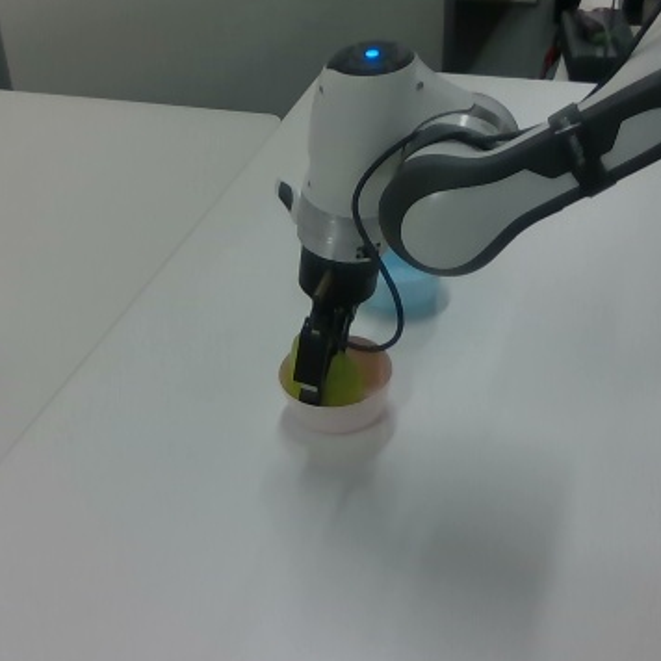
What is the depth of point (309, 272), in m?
1.031
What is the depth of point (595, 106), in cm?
80.6
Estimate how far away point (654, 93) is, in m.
0.786
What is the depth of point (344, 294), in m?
1.031
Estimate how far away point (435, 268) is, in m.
0.882
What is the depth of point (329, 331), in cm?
105.4
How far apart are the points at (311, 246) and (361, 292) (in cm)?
6.9
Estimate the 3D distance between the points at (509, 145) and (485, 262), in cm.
9.4
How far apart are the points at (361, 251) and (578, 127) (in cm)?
24.2
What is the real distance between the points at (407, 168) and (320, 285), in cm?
18.5
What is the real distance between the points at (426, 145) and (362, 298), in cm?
19.4
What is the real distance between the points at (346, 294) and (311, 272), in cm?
3.8
